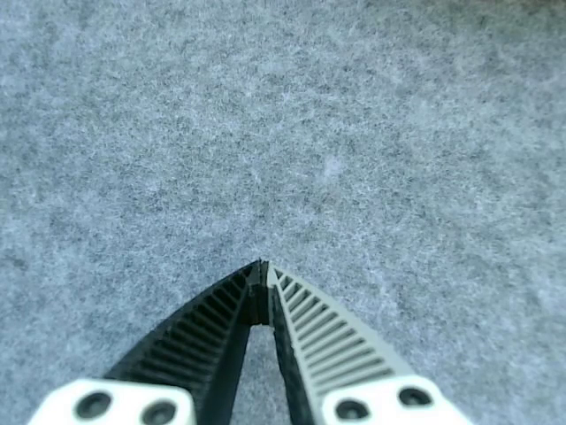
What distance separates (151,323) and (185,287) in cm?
1.6

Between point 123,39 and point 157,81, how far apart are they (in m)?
0.019

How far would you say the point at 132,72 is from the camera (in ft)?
0.443

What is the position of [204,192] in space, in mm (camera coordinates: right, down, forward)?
(-23, -5, 131)

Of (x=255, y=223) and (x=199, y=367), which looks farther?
(x=255, y=223)

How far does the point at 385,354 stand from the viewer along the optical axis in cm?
8.6

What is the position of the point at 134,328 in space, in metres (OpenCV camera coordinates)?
(-0.045, 0.039, 0.129)

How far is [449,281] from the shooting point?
0.411ft

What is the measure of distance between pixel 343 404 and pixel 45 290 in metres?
0.106

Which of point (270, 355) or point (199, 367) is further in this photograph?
point (270, 355)

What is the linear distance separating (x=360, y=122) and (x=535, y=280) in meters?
0.073

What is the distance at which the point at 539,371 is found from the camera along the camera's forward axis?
0.400 ft

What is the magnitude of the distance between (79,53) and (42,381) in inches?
4.27

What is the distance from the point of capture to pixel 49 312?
13.1 centimetres

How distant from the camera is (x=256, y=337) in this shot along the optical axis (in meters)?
0.123

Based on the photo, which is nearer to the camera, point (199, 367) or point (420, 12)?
point (199, 367)

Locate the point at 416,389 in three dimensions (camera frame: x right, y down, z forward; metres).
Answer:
(0.026, 0.034, 0.075)

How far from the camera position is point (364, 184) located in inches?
5.07

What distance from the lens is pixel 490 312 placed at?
0.406 feet

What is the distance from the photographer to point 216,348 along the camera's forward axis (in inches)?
3.65
